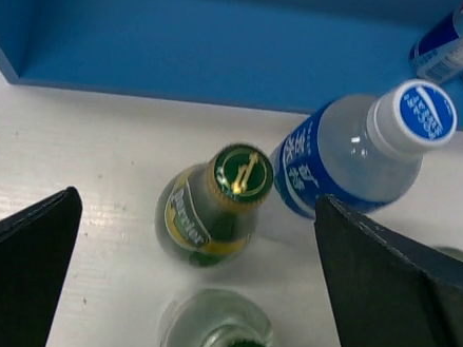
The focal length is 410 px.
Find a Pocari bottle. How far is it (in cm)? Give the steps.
Position in the image: (358, 151)
Endpoints: (345, 97), (387, 203)
Size in pixels = √((387 − 345)² + (203 − 97)²) = 114 px
Real size ≈ 5.7 cm
Distance from the camera = focal length × real size / size in pixels = 410 × 5.7 / 114 = 20.5 cm
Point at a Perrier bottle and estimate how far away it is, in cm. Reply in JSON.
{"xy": [206, 211], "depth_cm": 20.2}
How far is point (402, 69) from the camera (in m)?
0.413
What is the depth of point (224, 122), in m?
0.376
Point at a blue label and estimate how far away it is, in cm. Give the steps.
Position in the image: (426, 109)
Endpoints: (413, 86), (440, 138)
Size in pixels = √((440 − 413)² + (138 − 86)²) = 59 px
Real size ≈ 2.4 cm
Distance from the camera = focal length × real size / size in pixels = 410 × 2.4 / 59 = 16.7 cm
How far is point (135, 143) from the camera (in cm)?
35.7
